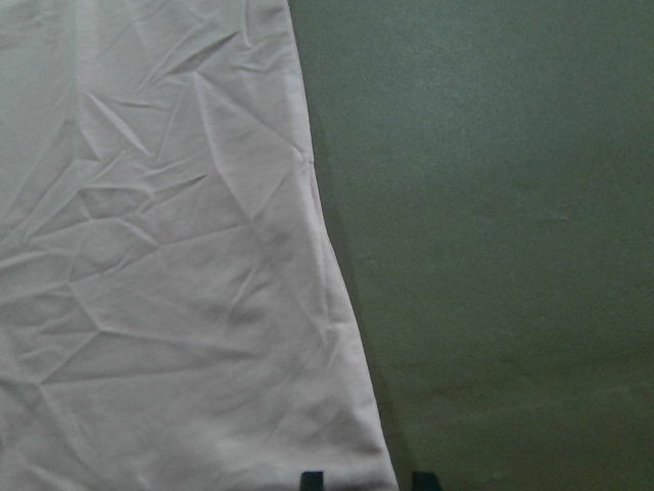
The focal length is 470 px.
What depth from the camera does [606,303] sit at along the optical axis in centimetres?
16.1

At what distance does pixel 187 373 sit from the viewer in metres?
0.181

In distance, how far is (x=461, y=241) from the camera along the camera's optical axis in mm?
177

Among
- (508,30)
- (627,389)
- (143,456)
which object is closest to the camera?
(627,389)

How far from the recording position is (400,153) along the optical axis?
0.193m

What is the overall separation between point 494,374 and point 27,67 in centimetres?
27.0

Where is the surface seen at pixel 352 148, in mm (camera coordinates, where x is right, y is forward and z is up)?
(10, 198, 40)

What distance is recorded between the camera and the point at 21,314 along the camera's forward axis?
20.2 centimetres

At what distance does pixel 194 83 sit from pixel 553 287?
178 millimetres

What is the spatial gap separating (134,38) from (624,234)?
239mm

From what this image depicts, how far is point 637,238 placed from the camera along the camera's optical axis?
0.166 meters

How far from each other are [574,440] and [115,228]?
7.63 inches

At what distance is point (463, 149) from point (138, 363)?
0.505 ft

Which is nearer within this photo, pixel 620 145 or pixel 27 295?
pixel 620 145

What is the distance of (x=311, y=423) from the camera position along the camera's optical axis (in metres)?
0.166

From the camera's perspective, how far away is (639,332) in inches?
6.17

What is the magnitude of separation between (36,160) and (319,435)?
185 mm

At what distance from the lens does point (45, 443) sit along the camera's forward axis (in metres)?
0.183

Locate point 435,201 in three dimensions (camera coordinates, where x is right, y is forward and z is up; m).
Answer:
(0.042, 0.184, 0.017)

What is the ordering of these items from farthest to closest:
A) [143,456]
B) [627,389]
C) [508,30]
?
[508,30] > [143,456] > [627,389]

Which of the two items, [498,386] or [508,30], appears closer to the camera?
[498,386]

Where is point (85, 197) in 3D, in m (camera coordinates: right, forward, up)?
(-0.110, 0.215, 0.021)

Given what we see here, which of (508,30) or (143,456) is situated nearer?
(143,456)
